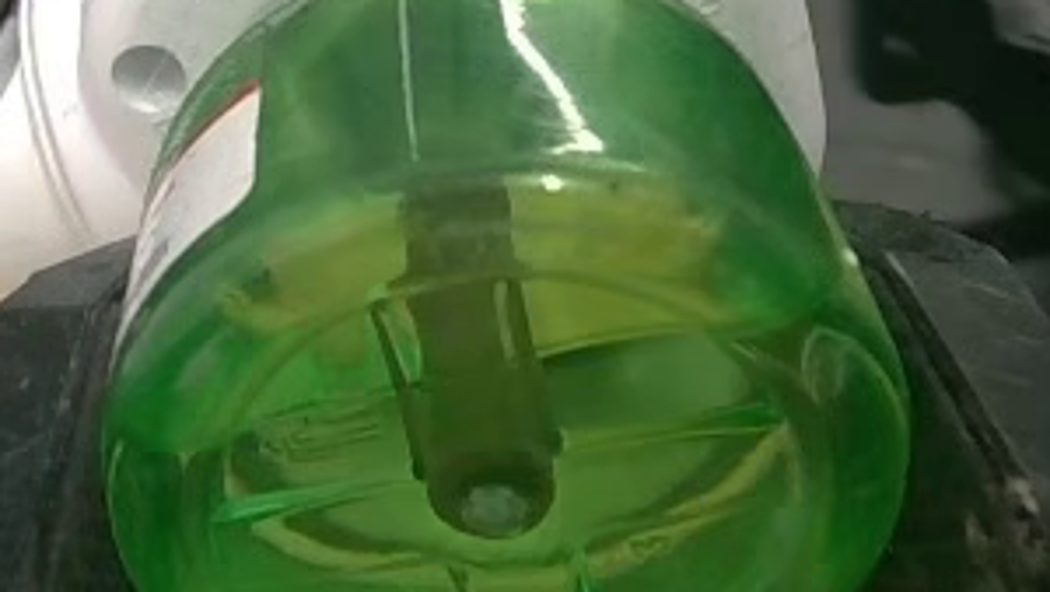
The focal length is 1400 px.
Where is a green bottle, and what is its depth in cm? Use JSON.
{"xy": [509, 408], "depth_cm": 7.0}
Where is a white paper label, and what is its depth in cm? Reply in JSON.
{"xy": [211, 173], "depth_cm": 7.3}
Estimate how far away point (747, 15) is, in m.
0.096
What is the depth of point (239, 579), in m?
0.075
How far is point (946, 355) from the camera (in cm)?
7.1
